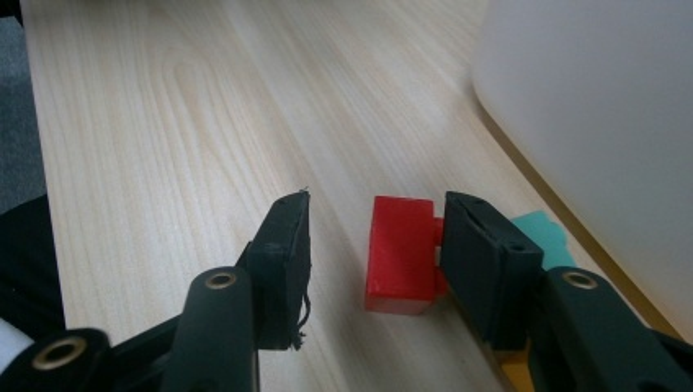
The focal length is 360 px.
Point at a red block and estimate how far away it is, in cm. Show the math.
Position in the image: (399, 258)
Opposite edges: (369, 253), (436, 258)
Span in the image = sqrt((436 - 369)^2 + (258 - 253)^2) = 67 px
Real span ≈ 1.8 cm
Depth = focal length * real span / span in the image = 360 * 1.8 / 67 = 9.7 cm
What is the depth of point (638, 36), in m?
0.09
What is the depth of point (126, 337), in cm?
12.4
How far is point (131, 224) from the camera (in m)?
0.14
